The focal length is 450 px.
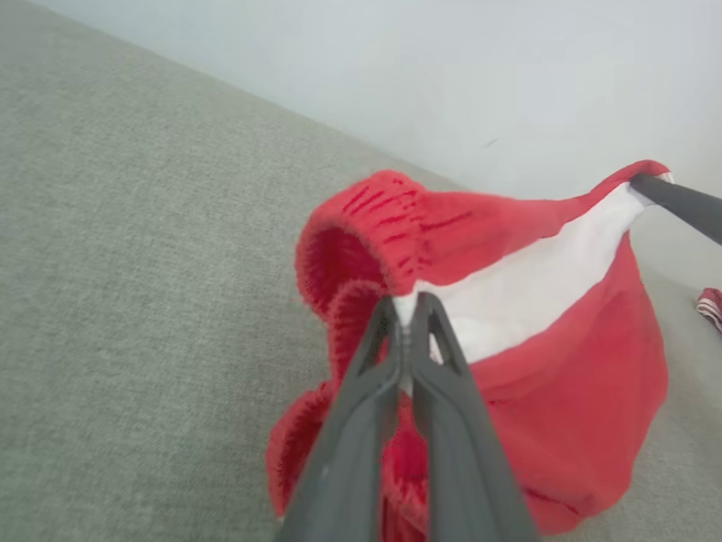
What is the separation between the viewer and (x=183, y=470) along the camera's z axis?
131 mm

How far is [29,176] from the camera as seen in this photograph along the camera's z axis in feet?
0.593

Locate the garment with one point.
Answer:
(565, 377)

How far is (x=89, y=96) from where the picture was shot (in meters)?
0.235

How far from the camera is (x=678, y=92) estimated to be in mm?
492

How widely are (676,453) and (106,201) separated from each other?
1.058 ft

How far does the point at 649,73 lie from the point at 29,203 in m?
0.583

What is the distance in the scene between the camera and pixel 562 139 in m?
0.533

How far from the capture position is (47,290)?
15.1cm

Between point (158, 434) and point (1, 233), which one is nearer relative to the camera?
point (158, 434)

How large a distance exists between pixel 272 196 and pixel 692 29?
1.670 feet

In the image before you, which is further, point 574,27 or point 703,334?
point 574,27

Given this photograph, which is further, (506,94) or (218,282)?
(506,94)

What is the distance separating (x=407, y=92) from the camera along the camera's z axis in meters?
0.492

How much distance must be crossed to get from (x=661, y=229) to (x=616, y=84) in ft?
0.845

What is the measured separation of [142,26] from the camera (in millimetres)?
440

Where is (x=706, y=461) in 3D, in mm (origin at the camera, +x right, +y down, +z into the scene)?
(215, 118, 244)

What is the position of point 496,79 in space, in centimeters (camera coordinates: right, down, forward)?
(15.0, -21.1, 48.3)
